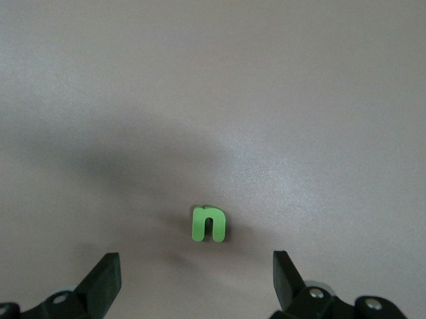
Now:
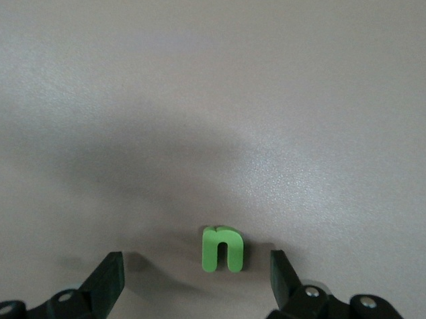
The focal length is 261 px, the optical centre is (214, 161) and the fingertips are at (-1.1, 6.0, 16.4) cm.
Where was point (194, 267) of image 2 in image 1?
[185, 238]
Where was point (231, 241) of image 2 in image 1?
[216, 217]
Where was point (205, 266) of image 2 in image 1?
[194, 237]
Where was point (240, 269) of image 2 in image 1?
[223, 240]
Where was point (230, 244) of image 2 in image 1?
[215, 219]
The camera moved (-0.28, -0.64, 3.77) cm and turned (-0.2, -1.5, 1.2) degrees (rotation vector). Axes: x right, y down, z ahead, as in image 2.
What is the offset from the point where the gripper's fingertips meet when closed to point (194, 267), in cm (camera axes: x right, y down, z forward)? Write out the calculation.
Same point in image 1: (185, 238)
Lens distortion: small
Without the rotation = (185, 238) rotated by (0.2, 1.5, -1.2) degrees = (194, 237)
Shift in y = 237 − 267 = -30 px
Pixels from centre = 237 − 161 = 76 px
Depth = (focal length × move down − pixels from centre × move ahead) / shift = (261 × (-0.64) − 76 × 3.77) / (-30) = (-167.04 − 286.52) / (-30) = -453.56 / (-30) = 15.1 cm
Right of the camera = (x − centre x) × depth / focal length = (194 − 214) × 15.1 / 261 = -1.2 cm
Down from the camera = (y − centre y) × depth / focal length = (267 − 161) × 15.1 / 261 = 6.1 cm
Offset = (right, down, depth) − fingertips = (-1.2, 6.1, 15.1) − (-1.1, 6.0, 16.4) = (-0.1, 0.1, -1.3) cm
Would closing now pinch that exact spot? yes
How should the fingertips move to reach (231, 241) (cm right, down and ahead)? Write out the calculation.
Same point in image 1: (216, 217)
Lens distortion: small
Without the rotation = (216, 217) rotated by (0.2, 1.5, -1.2) degrees = (224, 216)
Shift in y = 216 − 241 = -25 px
Pixels from centre = 216 − 161 = 55 px
Depth = (focal length × move down − pixels from centre × move ahead) / shift = (261 × (-0.64) − 55 × 3.77) / (-25) = (-167.04 − 207.35) / (-25) = -374.39 / (-25) = 15.0 cm
Right of the camera = (x − centre x) × depth / focal length = (231 − 214) × 15.0 / 261 = 1.0 cm
Down from the camera = (y − centre y) × depth / focal length = (241 − 161) × 15.0 / 261 = 4.6 cm
Offset = (right, down, depth) − fingertips = (1.0, 4.6, 15.0) − (-1.1, 6.0, 16.4) = (2.1, -1.4, -1.4) cm
Would closing now pinch that exact spot? maybe
